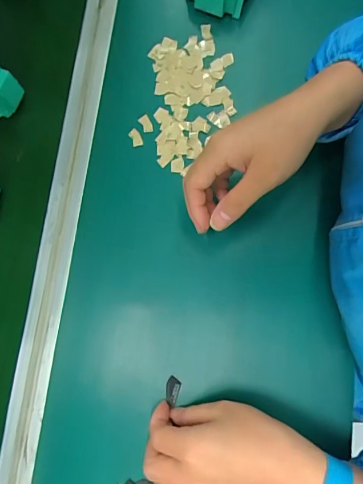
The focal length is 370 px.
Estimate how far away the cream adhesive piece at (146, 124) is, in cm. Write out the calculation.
Edge pixels: (142, 116), (150, 132)
Real span: about 2.1 cm
Apparent span = sqrt((150 - 142)^2 + (132 - 116)^2) = 18 px
Depth = focal length * real span / apparent span = 370 * 2.1 / 18 = 43.2 cm
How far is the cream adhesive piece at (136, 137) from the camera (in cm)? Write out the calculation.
Edge pixels: (132, 128), (139, 146)
Real span: about 2.1 cm
Apparent span = sqrt((139 - 132)^2 + (146 - 128)^2) = 19 px
Depth = focal length * real span / apparent span = 370 * 2.1 / 19 = 40.9 cm
